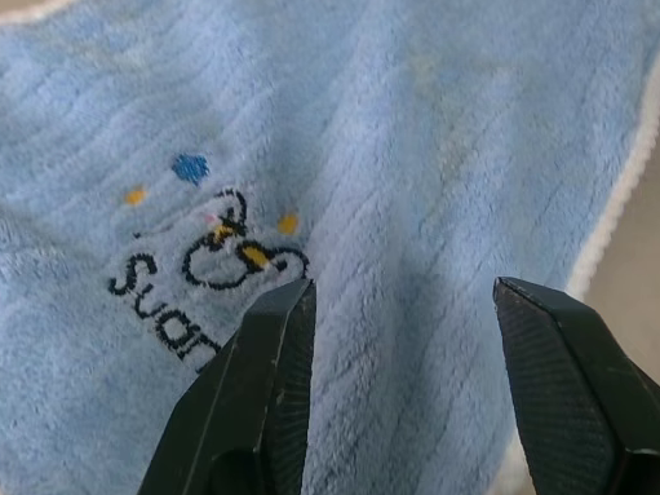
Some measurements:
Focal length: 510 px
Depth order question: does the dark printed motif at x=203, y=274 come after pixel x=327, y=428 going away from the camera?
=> yes
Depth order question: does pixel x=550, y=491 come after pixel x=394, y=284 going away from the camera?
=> no
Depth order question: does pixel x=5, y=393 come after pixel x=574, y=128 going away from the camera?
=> no
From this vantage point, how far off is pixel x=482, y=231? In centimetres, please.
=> 14.1 cm
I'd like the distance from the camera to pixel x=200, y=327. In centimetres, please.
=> 12.5 cm
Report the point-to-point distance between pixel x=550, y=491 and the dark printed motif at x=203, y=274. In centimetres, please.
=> 9.2 cm
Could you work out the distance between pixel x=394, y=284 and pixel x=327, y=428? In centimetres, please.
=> 4.0 cm
